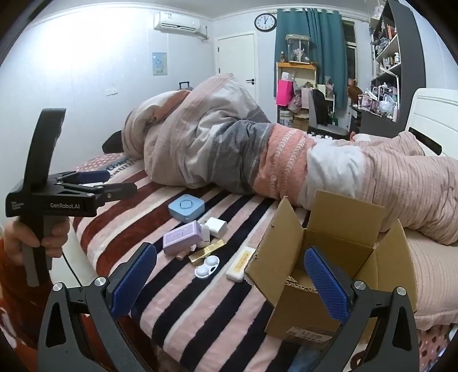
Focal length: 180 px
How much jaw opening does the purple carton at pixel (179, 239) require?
46 mm

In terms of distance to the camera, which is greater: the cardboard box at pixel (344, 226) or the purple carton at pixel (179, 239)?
the purple carton

